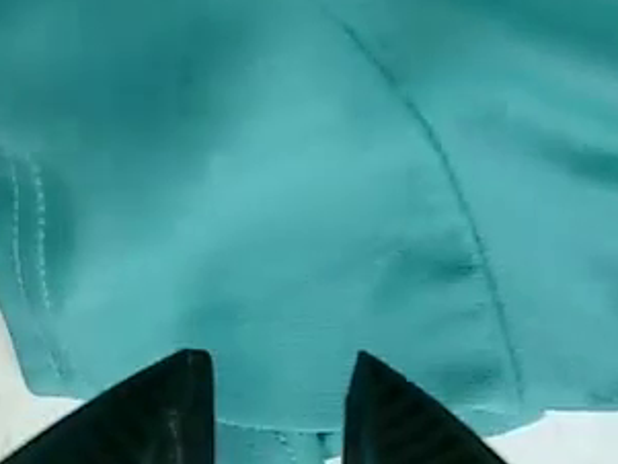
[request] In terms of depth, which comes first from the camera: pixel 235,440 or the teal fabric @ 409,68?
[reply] The teal fabric @ 409,68
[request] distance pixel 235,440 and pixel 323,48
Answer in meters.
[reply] 0.086 meters
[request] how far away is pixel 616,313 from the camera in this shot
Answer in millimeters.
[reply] 181 millimeters
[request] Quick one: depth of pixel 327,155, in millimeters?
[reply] 161 millimeters
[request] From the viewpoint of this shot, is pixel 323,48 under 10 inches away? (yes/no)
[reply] Yes
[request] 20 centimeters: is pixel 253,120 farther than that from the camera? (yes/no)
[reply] No
